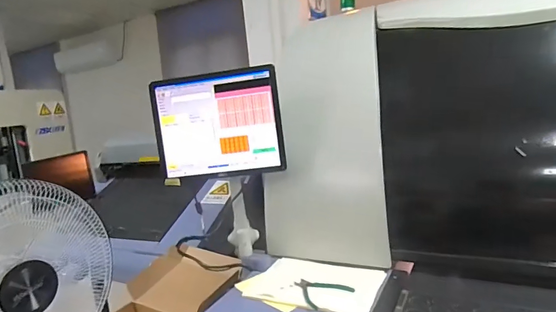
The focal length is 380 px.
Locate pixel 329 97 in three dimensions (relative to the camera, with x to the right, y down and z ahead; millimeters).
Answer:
(147, -172, 1144)

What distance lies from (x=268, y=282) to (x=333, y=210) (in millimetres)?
284

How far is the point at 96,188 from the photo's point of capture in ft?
7.817

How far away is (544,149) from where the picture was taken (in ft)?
5.519

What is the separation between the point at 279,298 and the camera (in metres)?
0.952

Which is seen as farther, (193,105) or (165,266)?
(165,266)

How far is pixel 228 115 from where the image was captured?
1.102 m

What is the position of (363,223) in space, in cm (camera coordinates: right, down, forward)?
(23.4, 18.8, 110.8)

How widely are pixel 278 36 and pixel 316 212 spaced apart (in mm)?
1185

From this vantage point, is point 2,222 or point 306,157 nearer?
point 2,222

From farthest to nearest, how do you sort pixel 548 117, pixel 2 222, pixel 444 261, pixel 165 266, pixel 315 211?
pixel 548 117 > pixel 165 266 > pixel 315 211 > pixel 444 261 > pixel 2 222

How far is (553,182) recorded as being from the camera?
1.730 metres

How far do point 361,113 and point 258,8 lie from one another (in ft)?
3.947

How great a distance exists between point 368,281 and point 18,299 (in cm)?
82.9

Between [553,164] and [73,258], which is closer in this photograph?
[73,258]

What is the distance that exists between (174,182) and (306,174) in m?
0.396

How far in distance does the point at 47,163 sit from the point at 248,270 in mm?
1675

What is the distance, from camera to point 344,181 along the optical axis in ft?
3.727

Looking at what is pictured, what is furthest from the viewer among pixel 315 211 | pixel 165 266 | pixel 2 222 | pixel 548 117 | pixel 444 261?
pixel 548 117

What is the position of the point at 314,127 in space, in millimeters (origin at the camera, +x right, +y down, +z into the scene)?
(105, -87, 1166)

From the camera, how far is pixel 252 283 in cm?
103.6

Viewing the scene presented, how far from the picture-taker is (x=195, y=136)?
1.107 metres

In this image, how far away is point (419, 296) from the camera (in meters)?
0.928
